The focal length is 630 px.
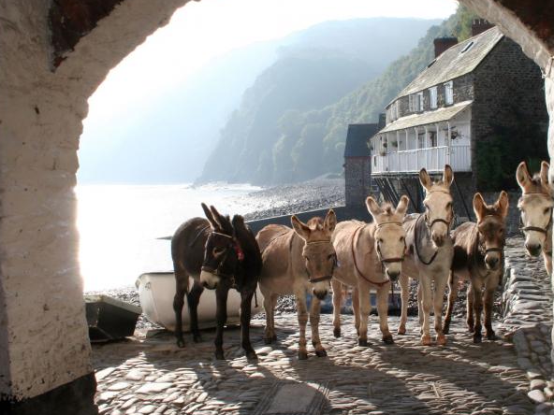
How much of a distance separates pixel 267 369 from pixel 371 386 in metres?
1.36

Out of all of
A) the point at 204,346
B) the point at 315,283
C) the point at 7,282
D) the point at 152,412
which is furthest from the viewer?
the point at 204,346

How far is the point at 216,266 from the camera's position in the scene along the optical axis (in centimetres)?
674

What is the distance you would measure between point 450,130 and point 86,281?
2107 centimetres

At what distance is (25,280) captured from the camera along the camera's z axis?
4.14 meters

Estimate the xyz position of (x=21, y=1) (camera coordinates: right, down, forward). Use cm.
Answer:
(-160, -130, 406)

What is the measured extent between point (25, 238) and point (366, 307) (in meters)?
4.40

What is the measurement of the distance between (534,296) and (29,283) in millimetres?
7501

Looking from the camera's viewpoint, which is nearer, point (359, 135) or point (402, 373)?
point (402, 373)

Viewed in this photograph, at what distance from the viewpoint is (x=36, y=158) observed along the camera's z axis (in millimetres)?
4278

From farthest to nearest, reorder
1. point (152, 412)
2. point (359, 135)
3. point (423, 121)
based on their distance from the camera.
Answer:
point (359, 135), point (423, 121), point (152, 412)

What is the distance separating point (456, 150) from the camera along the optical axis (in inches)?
1130

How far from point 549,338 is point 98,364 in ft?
16.5

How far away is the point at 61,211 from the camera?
4527 millimetres

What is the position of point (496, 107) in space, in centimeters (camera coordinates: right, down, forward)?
(1007, -462, 2813)

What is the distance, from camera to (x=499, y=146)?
27857mm

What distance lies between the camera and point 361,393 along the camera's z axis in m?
5.56

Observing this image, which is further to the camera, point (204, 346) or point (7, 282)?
point (204, 346)

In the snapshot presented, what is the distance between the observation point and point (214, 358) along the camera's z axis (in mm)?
7323

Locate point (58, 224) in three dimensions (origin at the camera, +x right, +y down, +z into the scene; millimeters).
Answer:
(-1513, 119, 4502)

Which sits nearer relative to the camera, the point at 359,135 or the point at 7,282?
the point at 7,282

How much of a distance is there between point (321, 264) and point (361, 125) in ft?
170

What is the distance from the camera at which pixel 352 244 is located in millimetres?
7851
